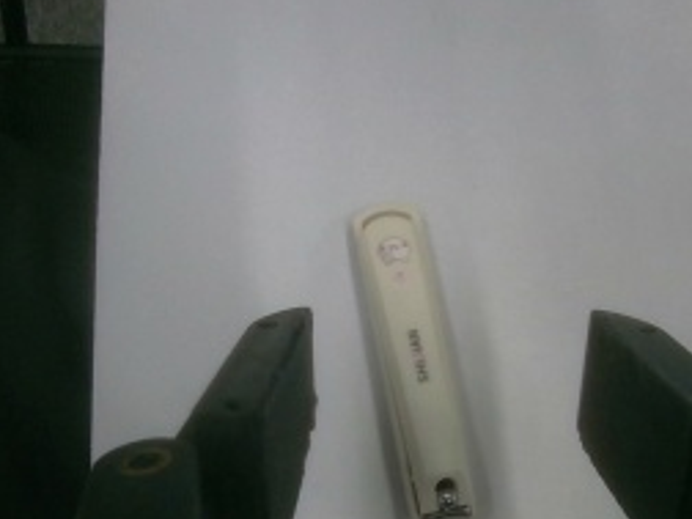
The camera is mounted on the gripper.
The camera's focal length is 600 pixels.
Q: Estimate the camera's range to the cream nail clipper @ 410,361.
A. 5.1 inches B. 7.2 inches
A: A
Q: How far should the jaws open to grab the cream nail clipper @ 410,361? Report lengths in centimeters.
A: 1.6 centimeters
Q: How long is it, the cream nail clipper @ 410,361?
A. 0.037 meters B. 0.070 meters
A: B
